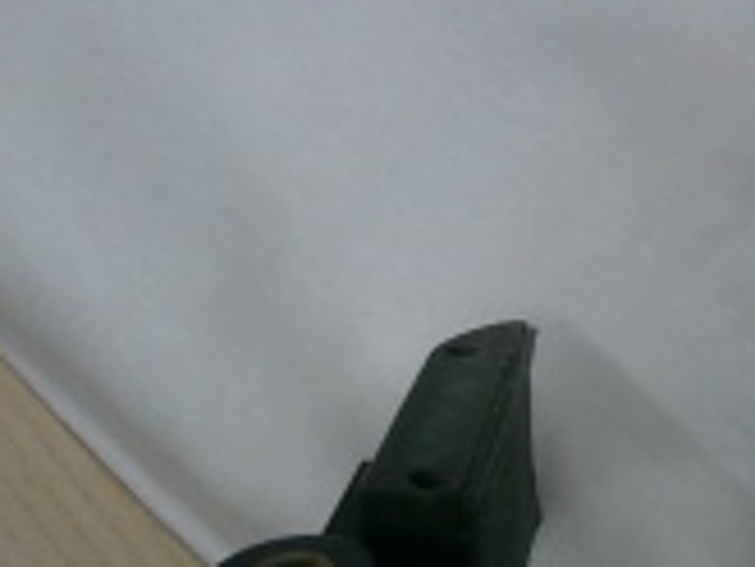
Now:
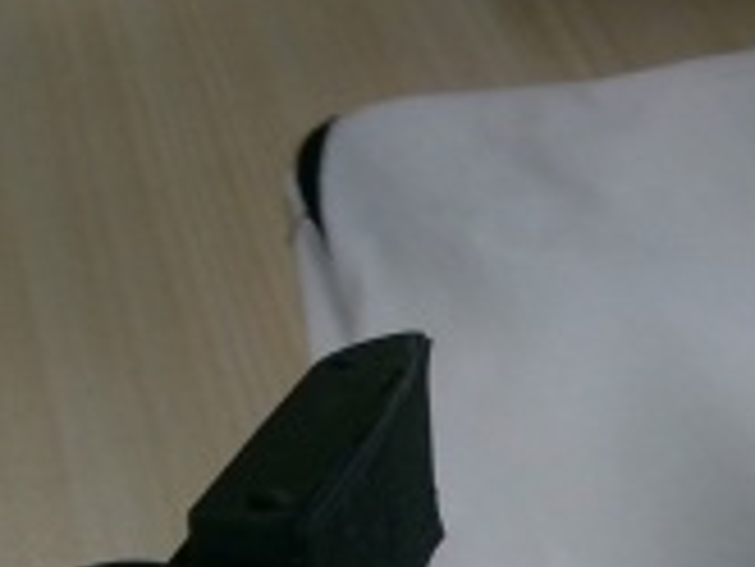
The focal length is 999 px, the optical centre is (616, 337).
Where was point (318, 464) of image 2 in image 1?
on the gripper
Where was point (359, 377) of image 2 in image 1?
on the gripper
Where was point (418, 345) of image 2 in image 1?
on the gripper
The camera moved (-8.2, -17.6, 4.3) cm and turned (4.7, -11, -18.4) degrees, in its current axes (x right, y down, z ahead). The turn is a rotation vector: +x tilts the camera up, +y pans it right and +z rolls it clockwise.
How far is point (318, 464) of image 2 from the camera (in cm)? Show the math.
In image 1: it moves with the camera, so can't triangulate
Estimated depth ≈ 7.4 cm
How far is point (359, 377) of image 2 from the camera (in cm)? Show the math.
In image 1: it moves with the camera, so can't triangulate
Estimated depth ≈ 8.9 cm
